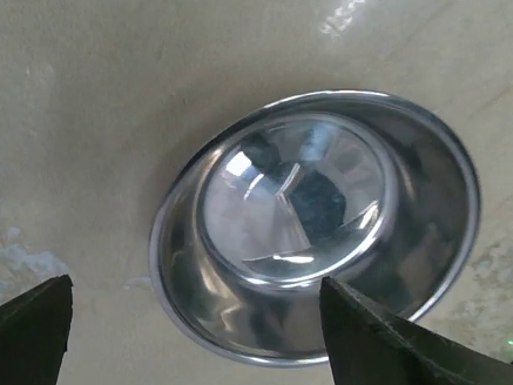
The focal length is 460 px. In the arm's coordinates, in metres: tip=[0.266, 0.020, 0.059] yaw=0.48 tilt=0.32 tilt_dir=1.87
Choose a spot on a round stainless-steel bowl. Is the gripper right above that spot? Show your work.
Round stainless-steel bowl: at (318, 231)
Going straight down, the gripper lands at: (192, 225)
Error right in the picture ≈ 0.054 m
Error up in the picture ≈ -0.010 m
Picture right, in the arm's axes = (cos(yaw), sin(yaw)) = (cos(0.48), sin(0.48)) = (0.887, 0.462)
Picture up, in the arm's axes = (-sin(yaw), cos(yaw)) = (-0.462, 0.887)
Move = error right × picture right + error up × picture up = 0.054 × (0.887, 0.462) + (-0.010) × (-0.462, 0.887) = (0.053, 0.016) m
Goal = tip + move = (0.266, 0.020) + (0.053, 0.016) = (0.319, 0.036) m
Length of the move = √(0.053² + 0.016²) = 0.055 m
Lined up (within 0.02 m)? 0.055 ≥ 0.02, so no
